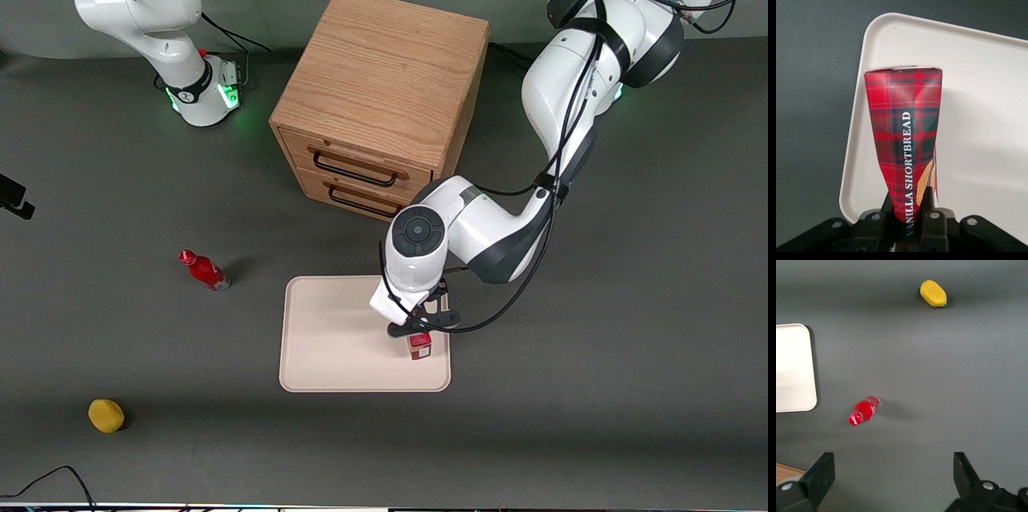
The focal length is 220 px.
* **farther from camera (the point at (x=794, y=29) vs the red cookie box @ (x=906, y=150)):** The point at (x=794, y=29).
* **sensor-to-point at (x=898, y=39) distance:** 0.27 m.
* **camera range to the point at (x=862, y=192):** 0.30 m.
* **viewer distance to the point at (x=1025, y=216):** 0.29 m.
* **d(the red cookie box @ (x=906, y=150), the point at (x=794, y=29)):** 0.25 m.
